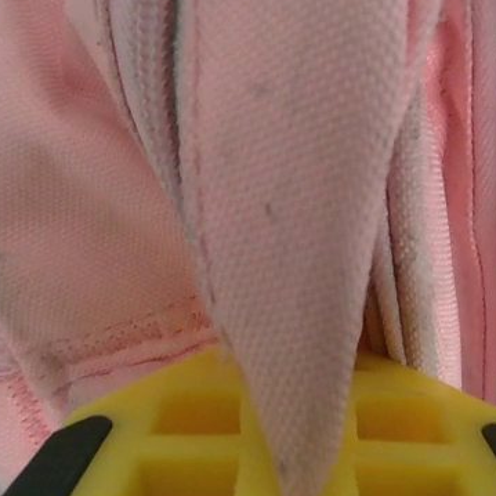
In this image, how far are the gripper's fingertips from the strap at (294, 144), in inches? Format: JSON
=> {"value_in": 2.0}
